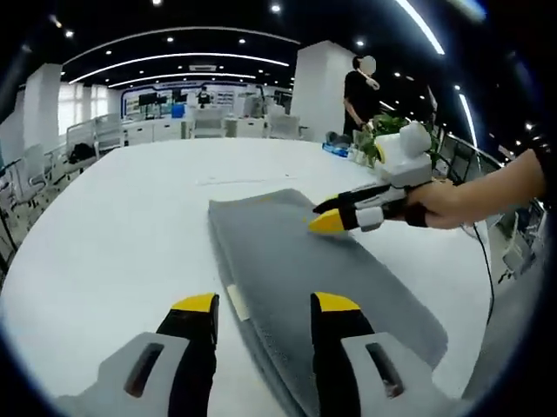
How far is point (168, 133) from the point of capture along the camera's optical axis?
6.678 feet

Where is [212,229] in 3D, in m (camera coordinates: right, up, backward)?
(-0.086, -0.027, -0.255)

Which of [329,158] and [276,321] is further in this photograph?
[329,158]

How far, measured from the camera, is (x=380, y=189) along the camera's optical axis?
23.1cm

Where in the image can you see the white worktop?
(113, 226)

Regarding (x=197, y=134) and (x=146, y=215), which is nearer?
(x=146, y=215)

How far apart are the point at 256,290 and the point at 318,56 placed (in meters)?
3.968

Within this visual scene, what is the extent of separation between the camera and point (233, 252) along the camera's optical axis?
0.701 ft

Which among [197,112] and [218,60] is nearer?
[197,112]

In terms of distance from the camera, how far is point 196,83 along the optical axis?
466.7 centimetres

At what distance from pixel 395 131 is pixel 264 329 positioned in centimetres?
78.9

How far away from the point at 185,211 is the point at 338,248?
0.245m

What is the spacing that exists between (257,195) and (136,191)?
0.889 feet

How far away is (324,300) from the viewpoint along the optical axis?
96 millimetres

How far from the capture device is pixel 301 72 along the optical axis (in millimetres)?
3094

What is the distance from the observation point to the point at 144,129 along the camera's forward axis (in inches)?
73.21

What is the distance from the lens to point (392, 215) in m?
0.208

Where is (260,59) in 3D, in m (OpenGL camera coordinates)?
(-0.352, 4.328, -3.926)
